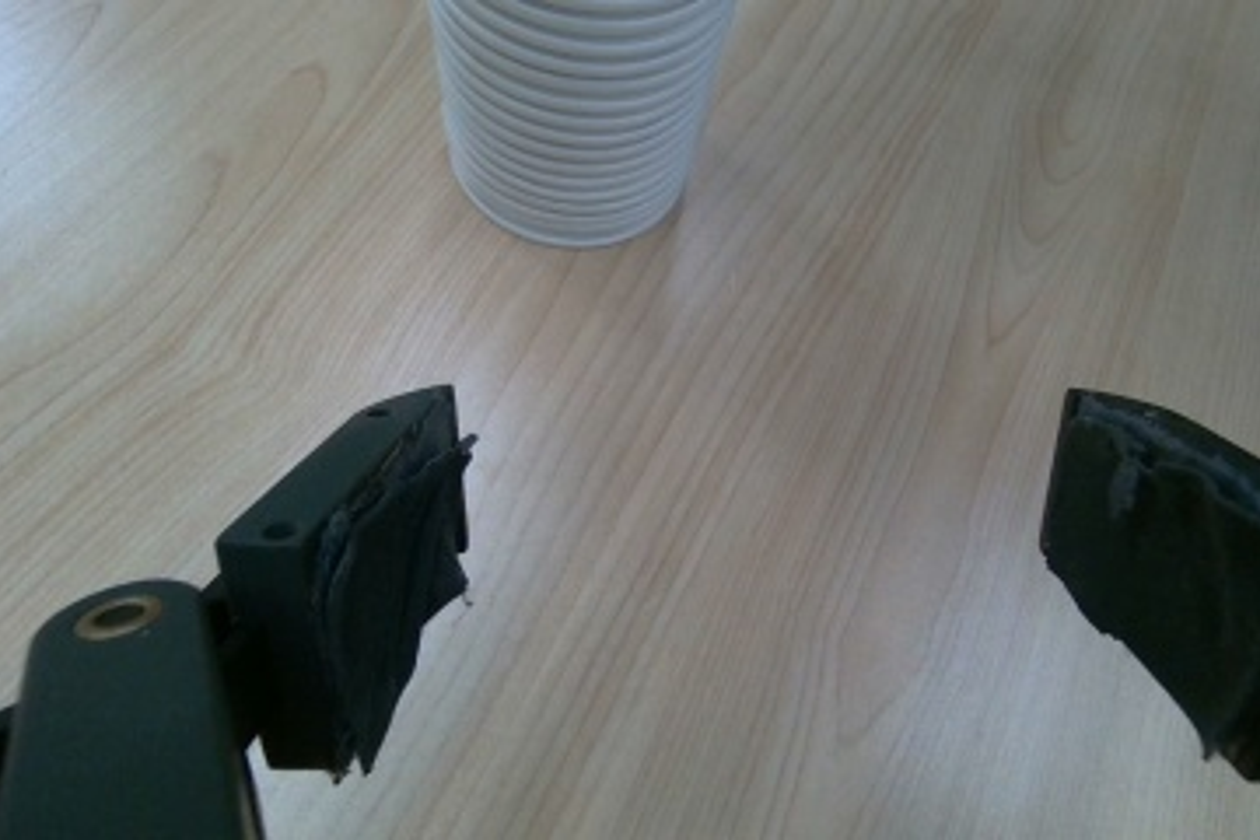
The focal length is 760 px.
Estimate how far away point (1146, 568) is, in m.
0.067
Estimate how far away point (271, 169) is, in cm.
21.4
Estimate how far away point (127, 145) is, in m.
0.209
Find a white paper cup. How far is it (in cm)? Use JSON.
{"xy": [579, 78], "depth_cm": 16.5}
